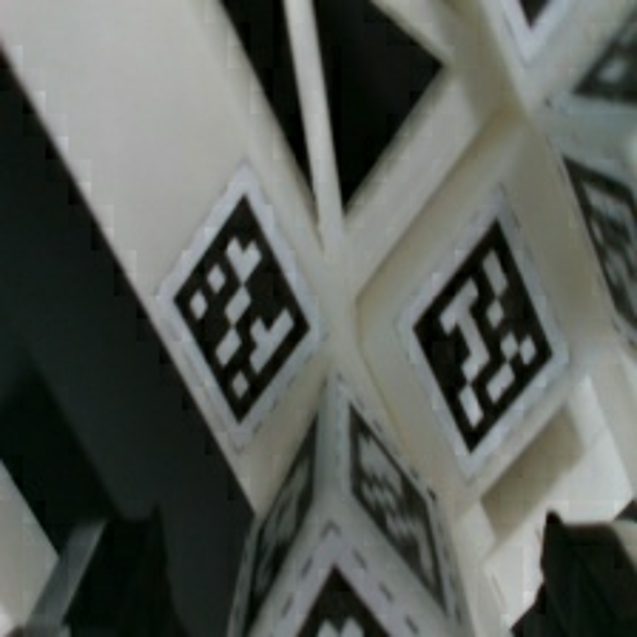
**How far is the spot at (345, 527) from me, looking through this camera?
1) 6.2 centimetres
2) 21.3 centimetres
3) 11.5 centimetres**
1) 6.2 centimetres

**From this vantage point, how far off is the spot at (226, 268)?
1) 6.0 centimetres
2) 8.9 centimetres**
2) 8.9 centimetres

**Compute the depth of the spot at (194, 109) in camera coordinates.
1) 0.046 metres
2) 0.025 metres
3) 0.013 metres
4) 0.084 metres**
4) 0.084 metres

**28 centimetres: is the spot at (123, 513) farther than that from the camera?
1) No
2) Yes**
1) No

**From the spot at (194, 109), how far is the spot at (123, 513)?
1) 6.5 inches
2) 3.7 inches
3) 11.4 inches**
1) 6.5 inches

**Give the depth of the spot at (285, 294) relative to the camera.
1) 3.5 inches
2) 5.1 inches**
1) 3.5 inches

